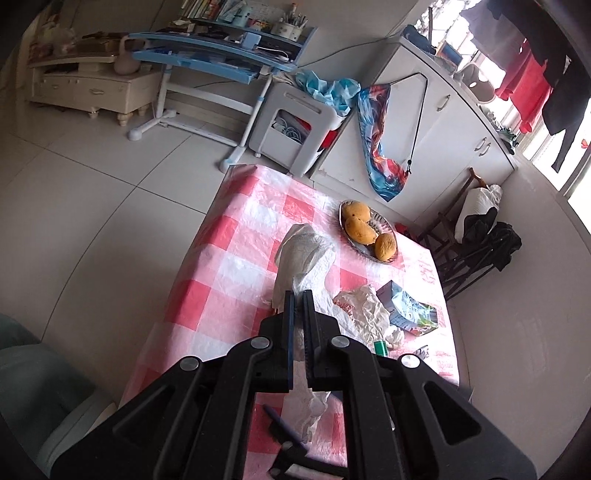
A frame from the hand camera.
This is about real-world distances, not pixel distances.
est. distance the point at (x=376, y=75) to the point at (x=327, y=173): 63 centimetres
estimated depth of the point at (x=228, y=280): 25 centimetres
farther from camera (the point at (x=207, y=124) vs the point at (x=451, y=378)): The point at (x=207, y=124)
